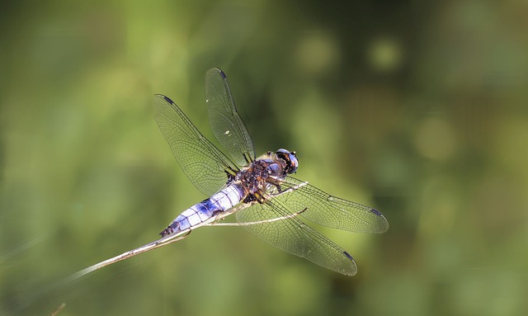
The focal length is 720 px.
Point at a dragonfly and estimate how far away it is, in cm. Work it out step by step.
Location: (250, 186)
Endpoints: (156, 120), (356, 266)
Size in pixels = sqrt((356 - 156)**2 + (266 - 120)**2) = 248 px
Physical size ~ 6.0 cm
Depth = focal length * physical size / size in pixels = 720 * 6.0 / 248 = 17.4 cm
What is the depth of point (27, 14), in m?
0.229
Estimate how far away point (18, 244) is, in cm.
19.9
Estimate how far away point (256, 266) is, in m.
0.197
